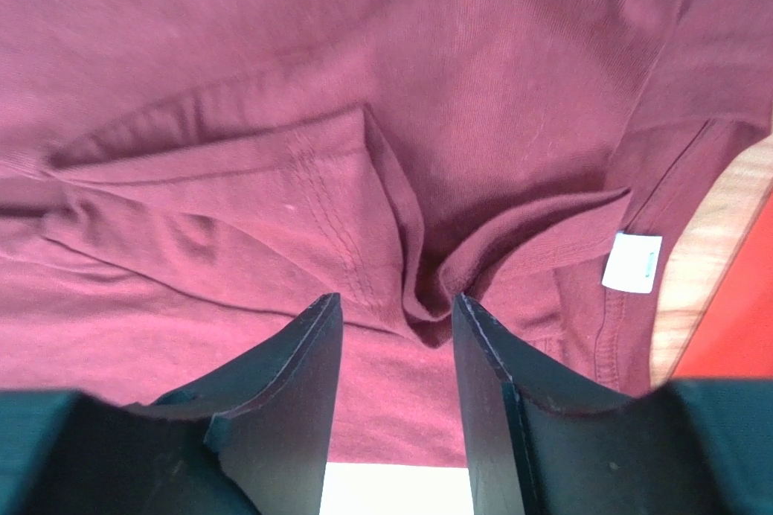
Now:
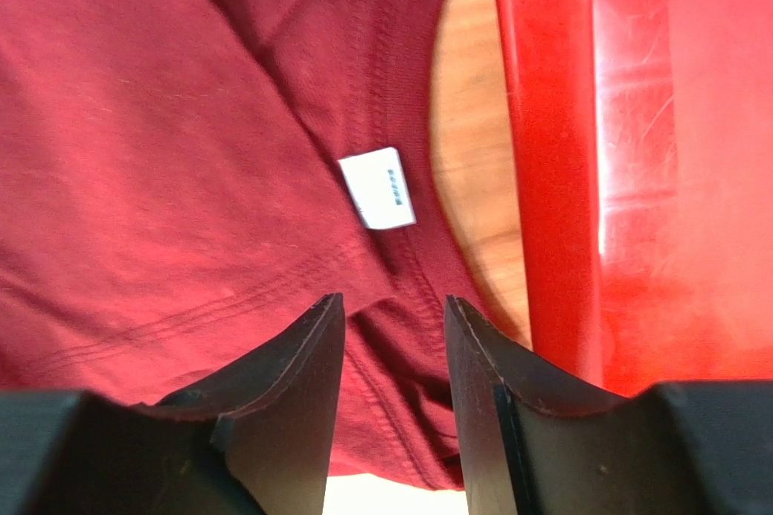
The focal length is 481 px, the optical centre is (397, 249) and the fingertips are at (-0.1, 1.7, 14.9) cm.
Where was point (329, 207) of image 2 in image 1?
[586, 262]
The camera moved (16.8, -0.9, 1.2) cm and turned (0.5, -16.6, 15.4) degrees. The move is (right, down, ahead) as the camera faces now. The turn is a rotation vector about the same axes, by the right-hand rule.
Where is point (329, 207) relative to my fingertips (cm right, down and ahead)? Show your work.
Same point in image 1: (586, 262)
Lens distortion: small
Without the rotation = (586, 262) rotated by (-0.5, 16.6, -15.4) degrees = (768, 188)
Parallax in x = 768 - 329 = 439 px
Pixels from centre = 768 - 397 = 371 px
Depth = (focal length * move right - pixels from centre * move ahead) / parallax = (481 * 16.8 - 371 * 1.2) / 439 = (8080.8 - 445.2) / 439 = 7635.6 / 439 = 17.4 cm
Right of the camera = (x - centre x) * depth / focal length = (329 - 397) * 17.4 / 481 = -2.5 cm
Down from the camera = (y - centre y) * depth / focal length = (207 - 249) * 17.4 / 481 = -1.5 cm
From the fingertips = (right, down, depth) - fingertips = (-2.5, -1.5, 17.4) - (-0.1, 1.7, 14.9) = (-2.4, -3.2, 2.5) cm
Is that point where the fingertips would close? no
